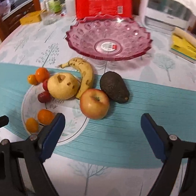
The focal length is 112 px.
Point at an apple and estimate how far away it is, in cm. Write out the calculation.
Pixel: (94, 104)
Endpoints: (94, 88), (94, 119)
Span in the image = 119 - 88 = 31 px
Physical span ≈ 6.3 cm
Depth = focal length * physical span / span in the image = 112 * 6.3 / 31 = 22.8 cm
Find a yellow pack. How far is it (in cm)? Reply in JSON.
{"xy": [185, 45], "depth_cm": 34.0}
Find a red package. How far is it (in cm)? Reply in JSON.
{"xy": [102, 4], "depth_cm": 43.9}
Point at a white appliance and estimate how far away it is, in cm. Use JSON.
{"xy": [167, 7], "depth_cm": 35.6}
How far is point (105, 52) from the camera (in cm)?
36.7
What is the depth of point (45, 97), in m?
0.245
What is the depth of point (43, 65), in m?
0.337
